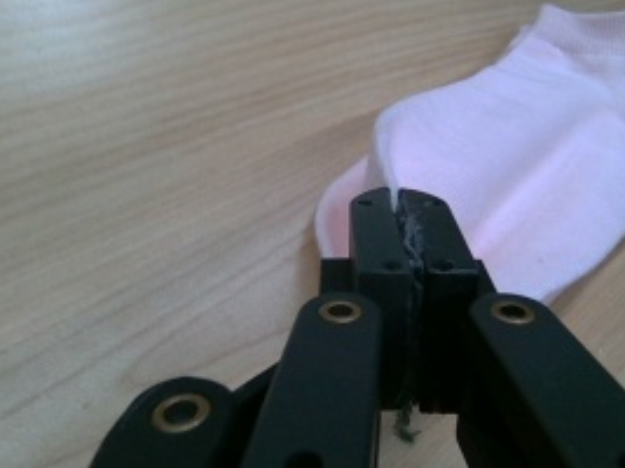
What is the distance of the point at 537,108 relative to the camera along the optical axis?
180mm

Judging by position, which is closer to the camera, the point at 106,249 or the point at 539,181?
the point at 106,249

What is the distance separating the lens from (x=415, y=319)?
81mm

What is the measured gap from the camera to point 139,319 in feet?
0.381

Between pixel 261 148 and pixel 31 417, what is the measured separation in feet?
0.287

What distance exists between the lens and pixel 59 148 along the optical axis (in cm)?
13.3

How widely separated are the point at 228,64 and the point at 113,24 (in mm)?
37

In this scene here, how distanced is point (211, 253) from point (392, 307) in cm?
6.3

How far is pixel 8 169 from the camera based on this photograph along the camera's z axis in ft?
0.415

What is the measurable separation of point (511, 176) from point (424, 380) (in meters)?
0.100

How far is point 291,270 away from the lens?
13.2cm

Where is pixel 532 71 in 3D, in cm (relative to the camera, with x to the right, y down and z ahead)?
(8.7, -6.4, 19.3)

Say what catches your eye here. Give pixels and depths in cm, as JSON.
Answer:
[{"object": "sock", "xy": [553, 155], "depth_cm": 16.9}]

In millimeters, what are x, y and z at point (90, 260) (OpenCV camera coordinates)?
(-51, 6, 120)

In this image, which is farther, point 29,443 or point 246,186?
point 246,186

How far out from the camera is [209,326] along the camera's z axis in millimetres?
119

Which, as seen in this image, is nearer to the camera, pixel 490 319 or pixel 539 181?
pixel 490 319

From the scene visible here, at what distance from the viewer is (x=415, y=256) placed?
0.275 ft
